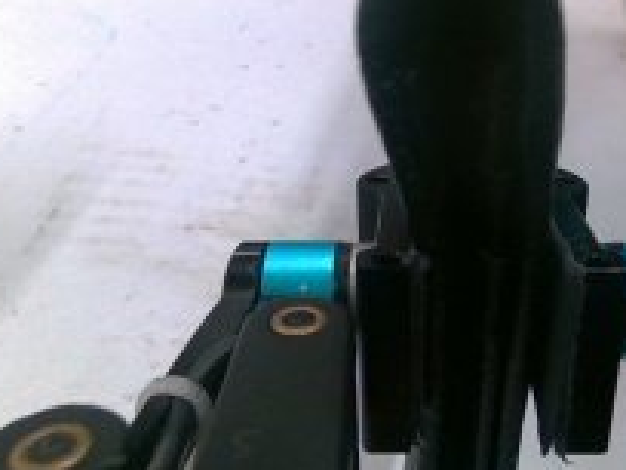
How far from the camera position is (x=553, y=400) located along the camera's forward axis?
84 mm

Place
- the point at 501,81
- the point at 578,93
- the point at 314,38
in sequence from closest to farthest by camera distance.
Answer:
1. the point at 501,81
2. the point at 578,93
3. the point at 314,38

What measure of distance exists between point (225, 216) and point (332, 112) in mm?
90

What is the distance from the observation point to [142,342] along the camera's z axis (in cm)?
23.8

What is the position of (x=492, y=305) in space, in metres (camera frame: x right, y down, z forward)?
(0.024, 0.009, 0.086)

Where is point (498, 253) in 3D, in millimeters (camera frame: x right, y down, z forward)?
(24, 2, 85)

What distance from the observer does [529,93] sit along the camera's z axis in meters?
0.075

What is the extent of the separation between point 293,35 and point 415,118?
1.095ft

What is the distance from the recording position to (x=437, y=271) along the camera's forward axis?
0.285 ft

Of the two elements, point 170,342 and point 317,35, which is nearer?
point 170,342

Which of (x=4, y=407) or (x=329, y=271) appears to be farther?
(x=4, y=407)

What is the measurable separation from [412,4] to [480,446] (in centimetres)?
6.0

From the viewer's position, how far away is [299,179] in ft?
0.982

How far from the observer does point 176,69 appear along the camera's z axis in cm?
36.7

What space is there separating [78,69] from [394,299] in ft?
1.067

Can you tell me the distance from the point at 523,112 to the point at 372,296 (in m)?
0.029

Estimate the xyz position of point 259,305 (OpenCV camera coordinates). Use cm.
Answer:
(-0.6, 0.9, 8.4)

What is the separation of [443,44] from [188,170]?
9.40 inches

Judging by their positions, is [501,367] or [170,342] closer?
[501,367]

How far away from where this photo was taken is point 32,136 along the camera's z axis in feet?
1.057

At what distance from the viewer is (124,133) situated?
32.4 centimetres

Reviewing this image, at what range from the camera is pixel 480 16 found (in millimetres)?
73

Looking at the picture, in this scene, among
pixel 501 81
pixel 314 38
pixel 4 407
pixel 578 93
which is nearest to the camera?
pixel 501 81
